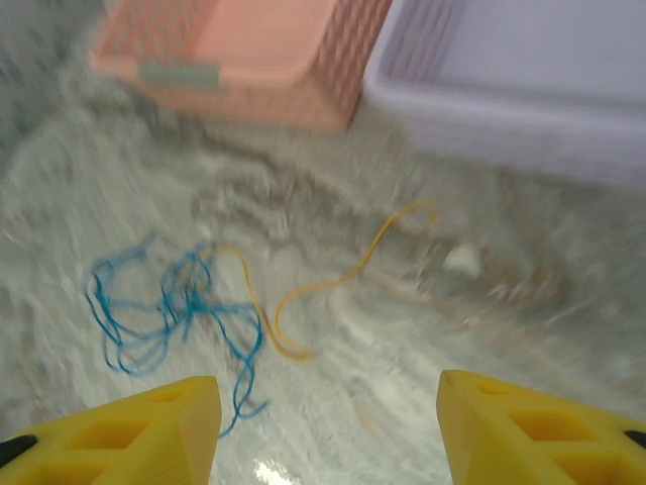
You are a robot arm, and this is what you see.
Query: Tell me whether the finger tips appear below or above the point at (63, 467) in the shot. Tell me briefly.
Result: In the shot, the finger tips are above the point at (63, 467).
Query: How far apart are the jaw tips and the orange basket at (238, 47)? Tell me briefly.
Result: Around 35.7 cm to the orange basket at (238, 47).
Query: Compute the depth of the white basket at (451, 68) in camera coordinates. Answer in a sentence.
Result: Its depth is about 27.3 cm.
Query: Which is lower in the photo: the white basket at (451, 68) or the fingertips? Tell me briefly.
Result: The fingertips are lower in the photo.
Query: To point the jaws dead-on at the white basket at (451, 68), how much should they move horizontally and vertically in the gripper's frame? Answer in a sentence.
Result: Shift 8.9 cm right and 6.6 cm up.
